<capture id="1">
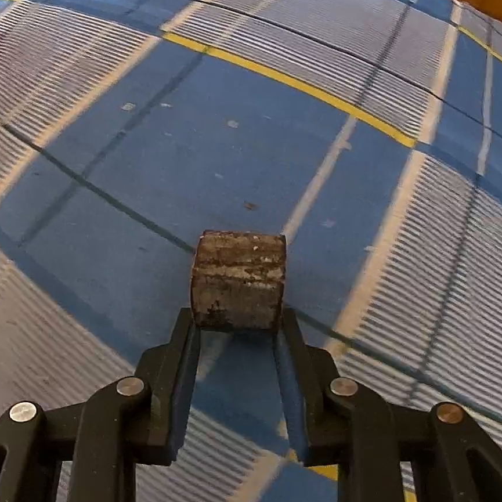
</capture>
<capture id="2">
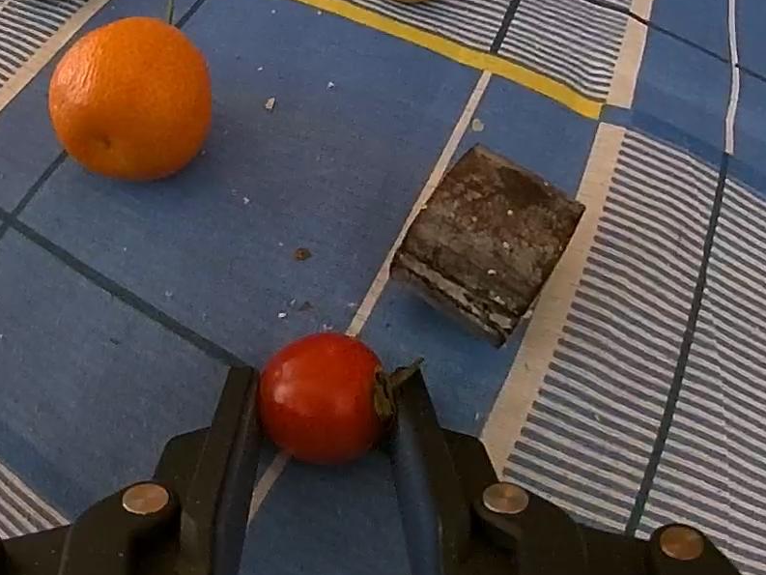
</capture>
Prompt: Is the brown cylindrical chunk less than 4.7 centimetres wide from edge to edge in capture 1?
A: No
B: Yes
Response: B

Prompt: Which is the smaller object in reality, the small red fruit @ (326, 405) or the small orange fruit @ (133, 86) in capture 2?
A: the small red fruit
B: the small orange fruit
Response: A

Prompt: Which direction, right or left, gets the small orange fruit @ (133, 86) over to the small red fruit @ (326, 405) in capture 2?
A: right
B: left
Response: A

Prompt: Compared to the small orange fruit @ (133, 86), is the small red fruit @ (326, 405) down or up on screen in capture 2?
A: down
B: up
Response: A

